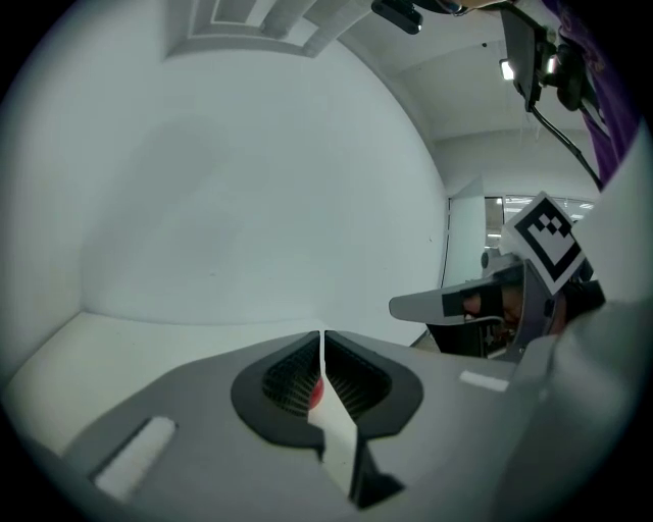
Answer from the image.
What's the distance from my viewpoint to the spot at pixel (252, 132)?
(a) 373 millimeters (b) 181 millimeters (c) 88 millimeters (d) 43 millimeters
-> a
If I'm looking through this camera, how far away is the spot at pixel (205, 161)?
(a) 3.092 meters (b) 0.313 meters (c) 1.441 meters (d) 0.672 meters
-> b
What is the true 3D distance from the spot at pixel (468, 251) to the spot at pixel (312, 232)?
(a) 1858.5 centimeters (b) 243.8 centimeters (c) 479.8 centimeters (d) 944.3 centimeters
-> b
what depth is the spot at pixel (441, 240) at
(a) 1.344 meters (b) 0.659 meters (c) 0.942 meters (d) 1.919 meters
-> d
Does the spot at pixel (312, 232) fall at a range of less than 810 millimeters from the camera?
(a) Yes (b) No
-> a
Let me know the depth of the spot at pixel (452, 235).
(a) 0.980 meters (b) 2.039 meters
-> b
